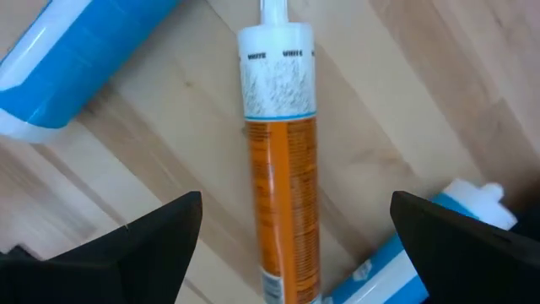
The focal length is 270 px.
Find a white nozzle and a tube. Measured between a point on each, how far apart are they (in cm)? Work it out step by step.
White nozzle: at (274, 15), depth ≈ 16.3 cm
Tube: at (276, 43), depth ≈ 15.6 cm
Gap in the image plane ≈ 1.9 cm
Depth gap = 16.3 − 15.6 = 0.7 cm
Straight-line distance = √(gap in the image plane² + depth gap²) = √(1.9² + 0.7²) = 2.0 cm
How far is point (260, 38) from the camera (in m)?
0.157
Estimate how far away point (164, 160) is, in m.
0.222
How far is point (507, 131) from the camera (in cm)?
22.3
